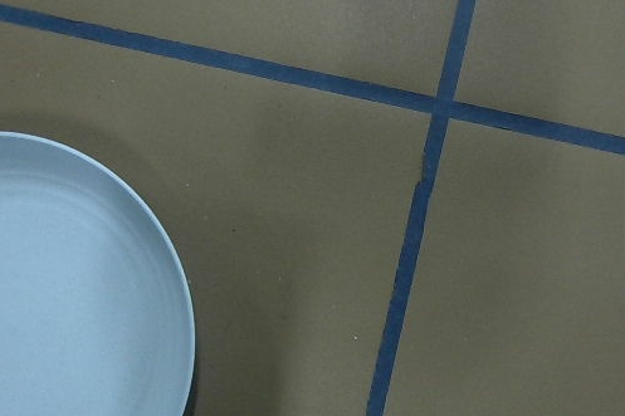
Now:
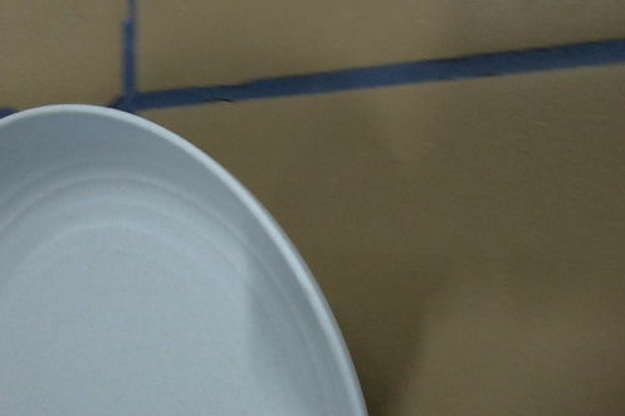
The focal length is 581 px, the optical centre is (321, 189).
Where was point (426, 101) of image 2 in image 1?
[43, 43]
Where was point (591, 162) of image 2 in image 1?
[135, 114]
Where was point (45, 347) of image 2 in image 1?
out of view
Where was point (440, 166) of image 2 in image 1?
[41, 91]
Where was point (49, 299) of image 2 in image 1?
out of view
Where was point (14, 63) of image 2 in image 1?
out of view
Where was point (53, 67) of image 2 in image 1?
out of view
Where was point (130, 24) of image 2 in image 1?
out of view
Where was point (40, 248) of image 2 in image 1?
out of view
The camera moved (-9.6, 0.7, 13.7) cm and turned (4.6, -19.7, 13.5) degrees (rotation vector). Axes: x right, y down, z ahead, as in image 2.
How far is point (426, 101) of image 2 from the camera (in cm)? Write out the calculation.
Same point in image 1: (43, 43)
Lens distortion: small
With the camera's turn undone = (43, 43) rotated by (-4.6, 19.7, -13.5) degrees = (244, 143)
Parallax in x = 244 - 426 = -182 px
Pixels from centre = 244 - 321 = -77 px
Depth = (focal length * move right - pixels from centre * move ahead) / parallax = (581 * (-9.6) - (-77) * 13.7) / (-182) = (-5577.6 - (-1054.9)) / (-182) = -4522.7 / (-182) = 24.8 cm
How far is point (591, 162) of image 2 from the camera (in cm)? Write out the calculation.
Same point in image 1: (135, 114)
Lens distortion: small
With the camera's turn undone = (135, 114) rotated by (-4.6, 19.7, -13.5) degrees = (333, 184)
Parallax in x = 333 - 591 = -258 px
Pixels from centre = 333 - 321 = 12 px
Depth = (focal length * move right - pixels from centre * move ahead) / parallax = (581 * (-9.6) - 12 * 13.7) / (-258) = (-5577.6 - 164.4) / (-258) = -5742 / (-258) = 22.3 cm
